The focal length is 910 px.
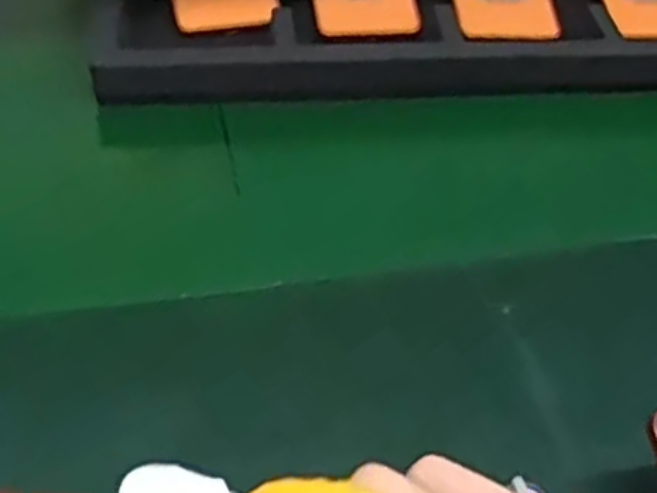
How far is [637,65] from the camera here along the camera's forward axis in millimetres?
606

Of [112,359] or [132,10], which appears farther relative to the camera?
[132,10]

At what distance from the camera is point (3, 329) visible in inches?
16.16

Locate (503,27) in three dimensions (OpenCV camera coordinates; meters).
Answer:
(0.122, -0.153, 0.636)

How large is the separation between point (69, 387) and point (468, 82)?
14.18 inches

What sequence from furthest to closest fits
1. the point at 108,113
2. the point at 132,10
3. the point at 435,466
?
the point at 132,10, the point at 108,113, the point at 435,466

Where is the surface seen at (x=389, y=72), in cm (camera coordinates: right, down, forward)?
(4.1, -11.6, 60.9)

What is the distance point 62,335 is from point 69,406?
1.30 inches

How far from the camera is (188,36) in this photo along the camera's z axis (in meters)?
0.623

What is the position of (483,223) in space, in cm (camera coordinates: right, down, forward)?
(11.4, -1.7, 67.0)

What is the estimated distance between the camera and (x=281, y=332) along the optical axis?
440 millimetres

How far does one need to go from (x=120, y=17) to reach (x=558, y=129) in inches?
12.47

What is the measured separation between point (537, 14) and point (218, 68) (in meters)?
0.233

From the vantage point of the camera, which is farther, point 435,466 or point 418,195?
point 418,195

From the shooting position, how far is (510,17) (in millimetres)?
636

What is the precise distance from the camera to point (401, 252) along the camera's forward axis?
26.04 inches

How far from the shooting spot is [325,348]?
1.437 ft

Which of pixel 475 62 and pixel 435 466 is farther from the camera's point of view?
pixel 475 62

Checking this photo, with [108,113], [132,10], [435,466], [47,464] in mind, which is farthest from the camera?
[132,10]

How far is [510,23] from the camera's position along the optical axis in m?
0.635

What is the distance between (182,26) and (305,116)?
0.108 meters

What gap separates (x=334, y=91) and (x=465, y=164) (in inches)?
4.54

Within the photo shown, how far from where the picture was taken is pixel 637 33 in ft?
2.119
